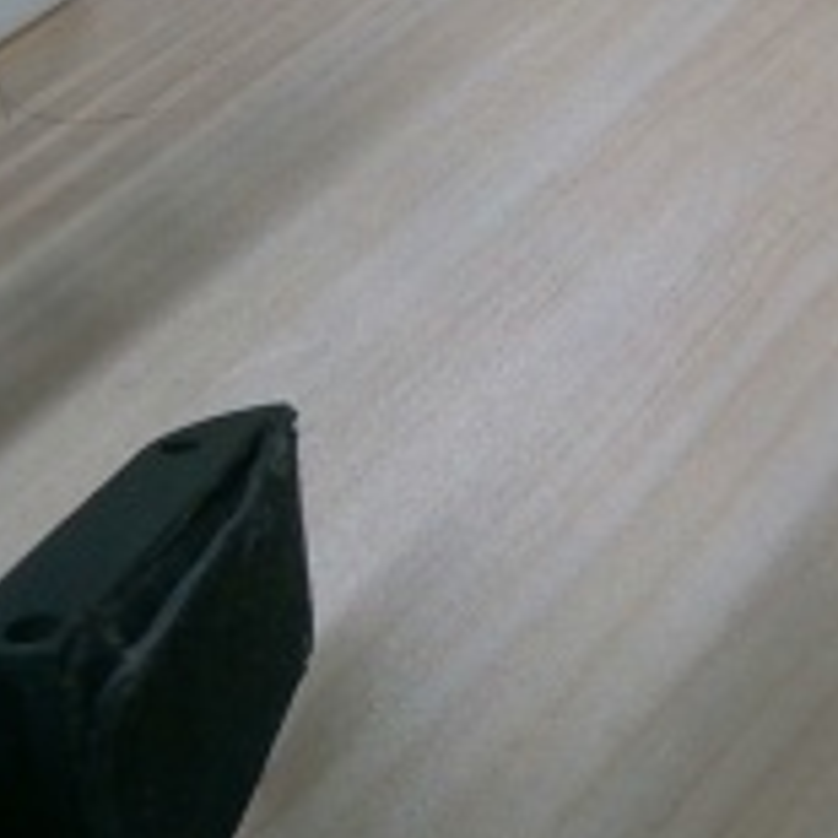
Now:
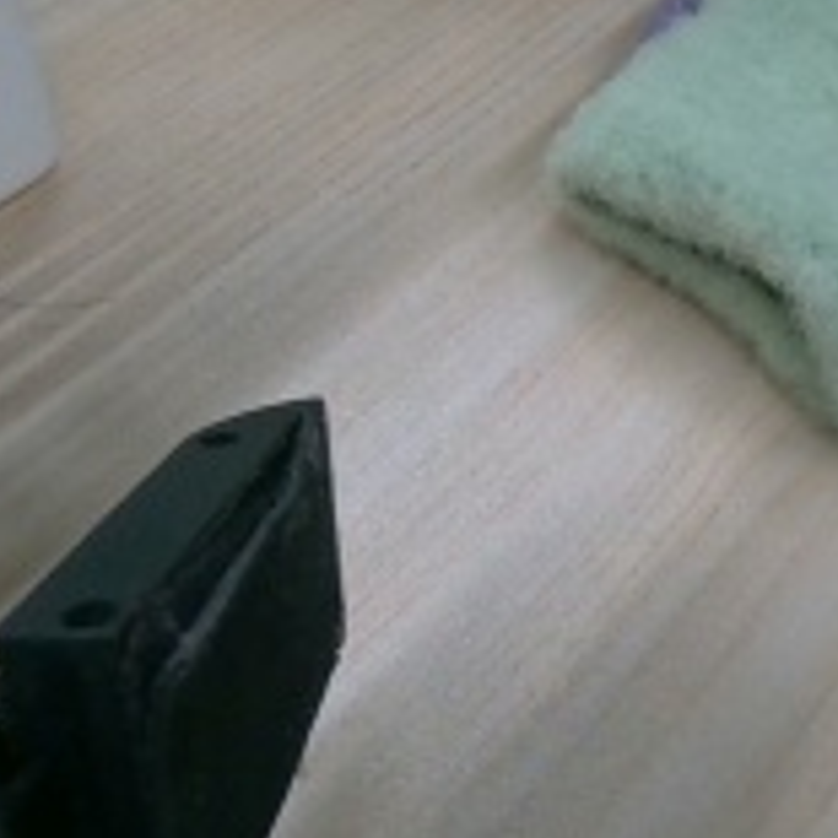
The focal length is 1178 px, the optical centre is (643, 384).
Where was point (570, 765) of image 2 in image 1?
[622, 543]
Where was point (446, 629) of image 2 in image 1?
[493, 418]
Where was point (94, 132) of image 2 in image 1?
out of view
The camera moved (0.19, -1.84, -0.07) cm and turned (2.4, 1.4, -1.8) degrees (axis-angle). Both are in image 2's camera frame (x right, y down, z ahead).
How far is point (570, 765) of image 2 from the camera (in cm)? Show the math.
Match in image 1: (622, 543)
Lens distortion: small
Without the rotation = (622, 543) rotated by (-2.4, -1.4, 1.8) degrees = (587, 592)
Disparity in y = 592 − 765 = -173 px
Pixels from centre = 592 − 384 = 208 px
Depth = (focal length × move down − pixels from centre × move ahead) / disparity = (1178 × (-1.84) − 208 × (-0.07)) / (-173) = (-2167.52 − (-14.56)) / (-173) = -2152.96 / (-173) = 12.4 cm
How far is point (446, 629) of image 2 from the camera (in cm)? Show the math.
Match in image 1: (493, 418)
Lens distortion: small
Without the rotation = (493, 418) rotated by (-2.4, -1.4, 1.8) degrees = (462, 462)
Disparity in y = 462 − 629 = -167 px
Pixels from centre = 462 − 384 = 78 px
Depth = (focal length × move down − pixels from centre × move ahead) / disparity = (1178 × (-1.84) − 78 × (-0.07)) / (-167) = (-2167.52 − (-5.46)) / (-167) = -2162.06 / (-167) = 12.9 cm
